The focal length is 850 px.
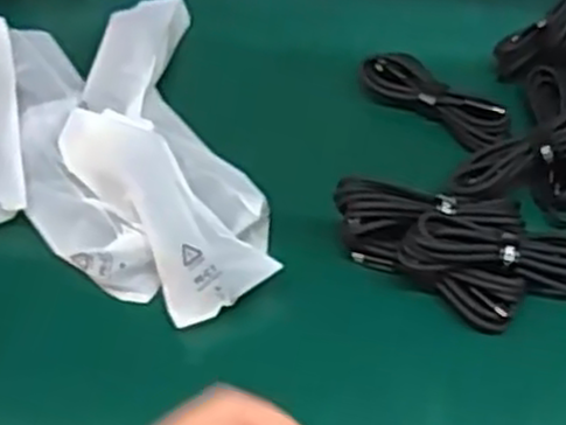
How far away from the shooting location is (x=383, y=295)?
47.2 centimetres

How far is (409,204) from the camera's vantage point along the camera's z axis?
462 millimetres

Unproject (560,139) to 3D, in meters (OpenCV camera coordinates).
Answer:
(0.160, -0.042, 0.474)

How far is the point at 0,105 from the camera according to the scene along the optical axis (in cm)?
55.8

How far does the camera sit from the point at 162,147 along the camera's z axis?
1.688ft

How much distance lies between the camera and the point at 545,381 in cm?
42.8

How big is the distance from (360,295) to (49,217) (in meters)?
0.182

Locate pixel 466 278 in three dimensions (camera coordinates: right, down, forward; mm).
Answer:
(100, 36, 452)

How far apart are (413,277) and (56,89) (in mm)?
260

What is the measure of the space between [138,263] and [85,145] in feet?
0.273

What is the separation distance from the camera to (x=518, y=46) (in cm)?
54.4

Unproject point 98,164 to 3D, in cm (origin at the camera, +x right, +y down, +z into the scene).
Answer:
(-10.2, -2.7, 51.7)

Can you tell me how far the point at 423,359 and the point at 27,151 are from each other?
10.41 inches

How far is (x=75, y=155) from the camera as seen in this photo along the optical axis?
0.528m

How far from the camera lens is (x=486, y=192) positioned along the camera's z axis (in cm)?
48.6

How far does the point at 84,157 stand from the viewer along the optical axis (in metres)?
0.525
